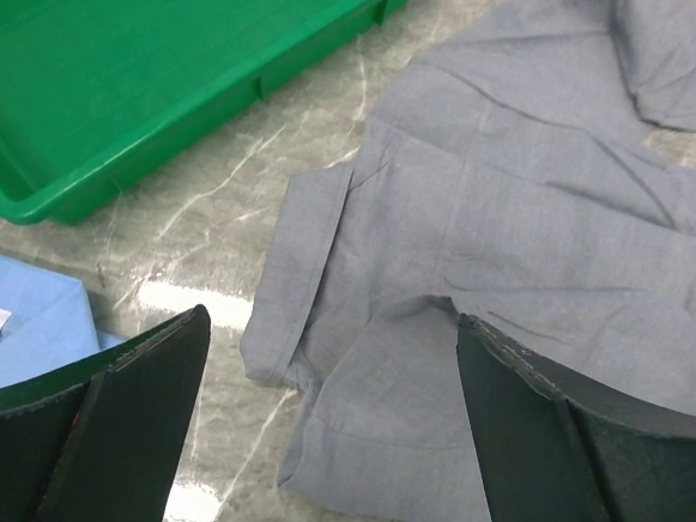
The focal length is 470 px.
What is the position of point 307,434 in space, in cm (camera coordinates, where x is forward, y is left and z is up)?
(28.9, 2.5, -10.7)

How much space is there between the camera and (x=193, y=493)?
29.9cm

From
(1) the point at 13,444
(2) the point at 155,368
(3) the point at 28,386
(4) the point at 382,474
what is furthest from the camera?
(4) the point at 382,474

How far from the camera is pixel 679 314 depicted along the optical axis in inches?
13.81

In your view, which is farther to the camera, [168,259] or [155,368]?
[168,259]

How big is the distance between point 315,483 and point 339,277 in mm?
134

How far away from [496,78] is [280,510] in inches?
14.95

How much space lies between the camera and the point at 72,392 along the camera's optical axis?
8.1 centimetres

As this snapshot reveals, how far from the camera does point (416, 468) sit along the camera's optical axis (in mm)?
313

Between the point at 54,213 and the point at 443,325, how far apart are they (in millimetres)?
262

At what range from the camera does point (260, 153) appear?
36.4 cm

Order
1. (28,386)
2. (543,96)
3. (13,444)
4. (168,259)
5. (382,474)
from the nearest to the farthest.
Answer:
(13,444)
(28,386)
(382,474)
(168,259)
(543,96)

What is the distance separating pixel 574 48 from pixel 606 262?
20.3cm

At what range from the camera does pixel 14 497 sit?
65 mm

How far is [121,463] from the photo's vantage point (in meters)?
0.094

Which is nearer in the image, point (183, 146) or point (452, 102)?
point (183, 146)

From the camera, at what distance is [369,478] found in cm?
30.6

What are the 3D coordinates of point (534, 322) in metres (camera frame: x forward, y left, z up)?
(0.324, -0.130, -0.043)

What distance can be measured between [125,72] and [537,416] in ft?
1.276

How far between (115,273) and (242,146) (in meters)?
0.132

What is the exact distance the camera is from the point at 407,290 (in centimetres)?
34.3

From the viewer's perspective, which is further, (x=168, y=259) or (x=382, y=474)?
(x=168, y=259)

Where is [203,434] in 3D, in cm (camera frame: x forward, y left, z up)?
(30.9, 9.6, -11.5)
